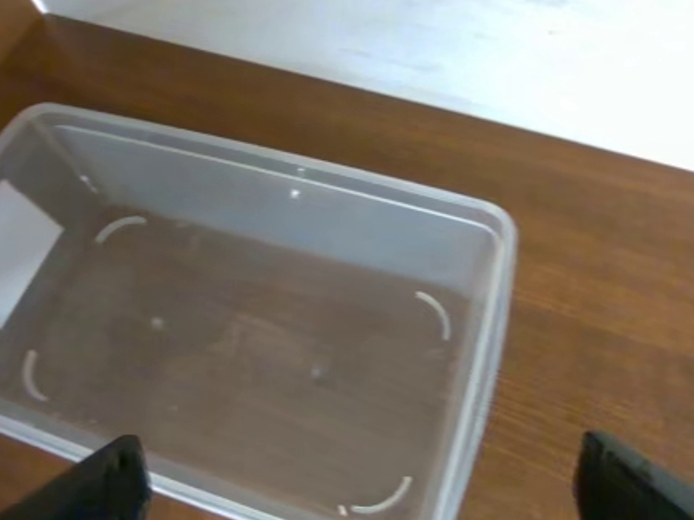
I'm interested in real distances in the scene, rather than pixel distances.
Operator: how far the point at (126, 477) from the point at (666, 152)
Tell me briefly.
Robot: Best guess: 430 millimeters.
Operator: Camera-to-point at (554, 261) range? Tell me briefly.
Robot: Estimated at 382 millimeters.
Operator: Any idea how far the point at (637, 474) is from the point at (109, 470)? Tell me briefly.
Robot: ~77 millimeters
Operator: please estimate depth for the point at (629, 208)
Tell me briefly.
Robot: It's about 395 millimeters away.
Operator: Give the depth of the point at (637, 474) relative to the camera. Tell me briefly.
Robot: 74 millimeters, roughly.
